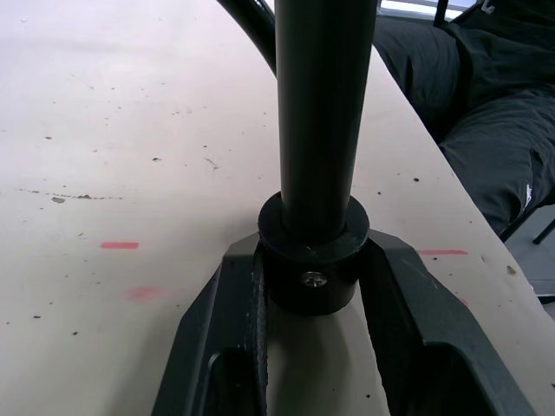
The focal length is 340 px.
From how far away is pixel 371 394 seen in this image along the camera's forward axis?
0.274 feet

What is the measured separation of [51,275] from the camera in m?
0.098

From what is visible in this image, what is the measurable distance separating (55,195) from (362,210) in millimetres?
104

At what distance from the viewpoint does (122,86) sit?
171 millimetres

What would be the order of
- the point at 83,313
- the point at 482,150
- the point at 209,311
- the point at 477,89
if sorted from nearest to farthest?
the point at 209,311
the point at 83,313
the point at 482,150
the point at 477,89

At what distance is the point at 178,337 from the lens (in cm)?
6.3

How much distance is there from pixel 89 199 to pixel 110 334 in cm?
5.2

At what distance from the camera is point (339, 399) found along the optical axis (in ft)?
0.270

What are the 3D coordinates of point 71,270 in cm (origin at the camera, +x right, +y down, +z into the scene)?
(-6.0, 1.8, 9.9)

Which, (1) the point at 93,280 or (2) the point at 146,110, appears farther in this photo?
(2) the point at 146,110

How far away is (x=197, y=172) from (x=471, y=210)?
0.359ft

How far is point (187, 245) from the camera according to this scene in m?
0.108

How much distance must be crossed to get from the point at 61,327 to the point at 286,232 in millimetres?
64

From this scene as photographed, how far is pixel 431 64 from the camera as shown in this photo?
67.0 cm

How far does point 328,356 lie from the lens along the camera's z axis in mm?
89

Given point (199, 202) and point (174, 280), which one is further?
point (199, 202)

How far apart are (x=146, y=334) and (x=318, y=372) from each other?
4.5cm

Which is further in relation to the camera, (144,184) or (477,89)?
(477,89)

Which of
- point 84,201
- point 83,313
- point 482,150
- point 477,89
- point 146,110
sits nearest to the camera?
point 83,313

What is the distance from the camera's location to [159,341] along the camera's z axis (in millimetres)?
87

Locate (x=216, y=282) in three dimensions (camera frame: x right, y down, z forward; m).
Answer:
(-0.013, 0.015, 0.072)

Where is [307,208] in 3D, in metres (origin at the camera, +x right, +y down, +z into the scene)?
(0.007, 0.000, 0.073)
